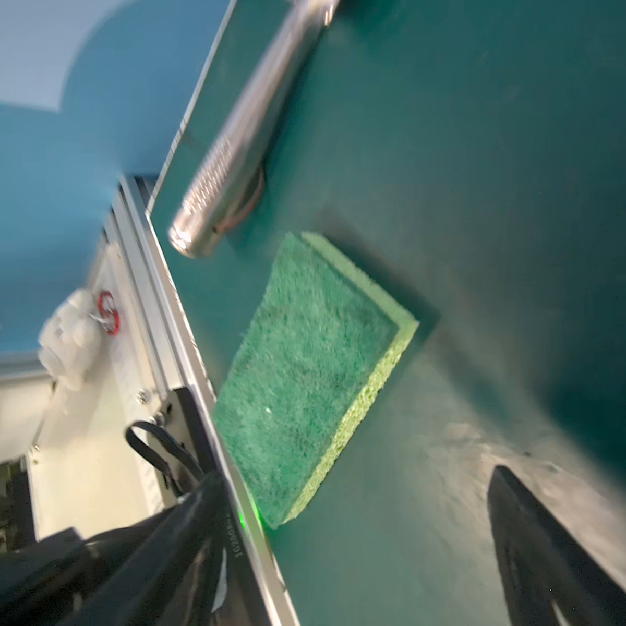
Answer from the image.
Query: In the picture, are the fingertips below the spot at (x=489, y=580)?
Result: no
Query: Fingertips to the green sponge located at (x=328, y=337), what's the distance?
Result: 2.8 in
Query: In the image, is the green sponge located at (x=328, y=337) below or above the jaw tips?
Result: above
